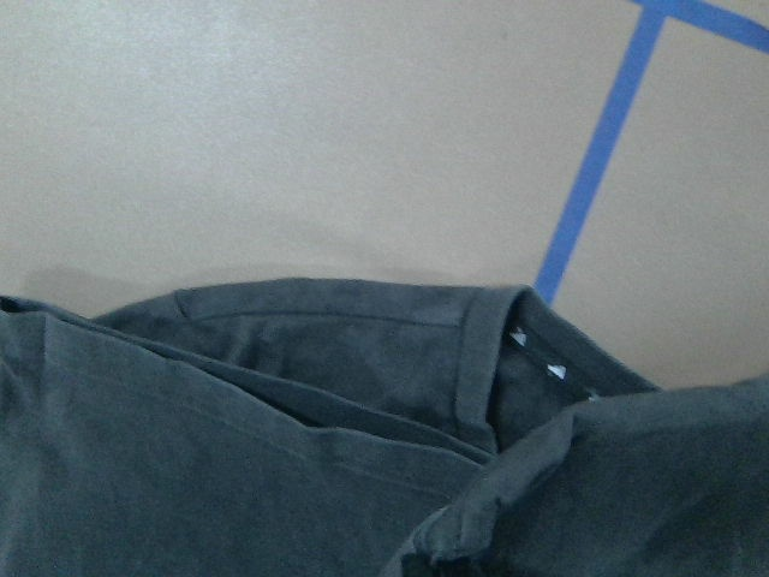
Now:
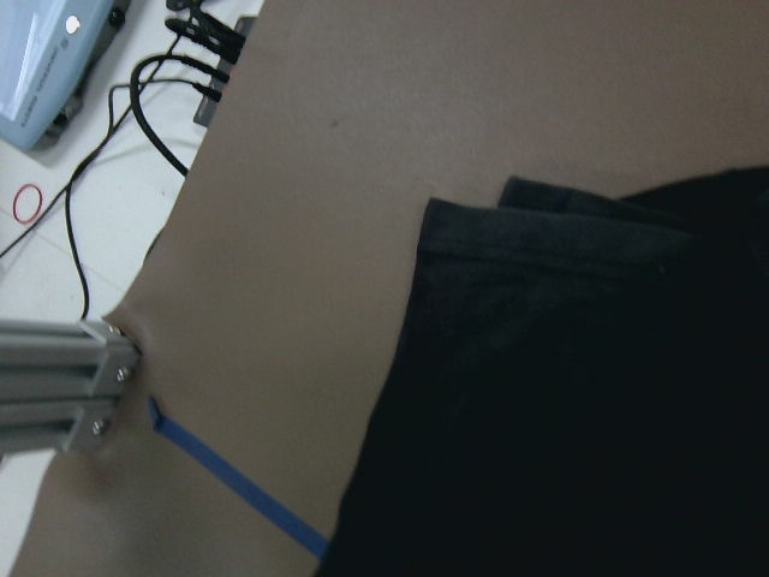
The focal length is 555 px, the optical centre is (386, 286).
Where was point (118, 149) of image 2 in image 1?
out of view
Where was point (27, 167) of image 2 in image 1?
out of view
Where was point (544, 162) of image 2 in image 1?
[26, 271]
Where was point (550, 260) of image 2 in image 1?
[33, 371]
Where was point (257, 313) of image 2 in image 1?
out of view
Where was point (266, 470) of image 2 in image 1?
out of view
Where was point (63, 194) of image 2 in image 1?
out of view
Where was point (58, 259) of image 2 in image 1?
out of view
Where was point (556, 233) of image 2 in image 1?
[32, 349]
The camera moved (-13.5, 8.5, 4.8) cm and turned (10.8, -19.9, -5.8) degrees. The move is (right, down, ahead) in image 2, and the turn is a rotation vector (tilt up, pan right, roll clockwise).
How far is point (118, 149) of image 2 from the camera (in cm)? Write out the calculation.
Same point in image 1: out of view, so can't triangulate
Depth by eye ≈ 49.6 cm
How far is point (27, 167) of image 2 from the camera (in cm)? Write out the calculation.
Same point in image 1: out of view, so can't triangulate
Depth by eye ≈ 54.7 cm
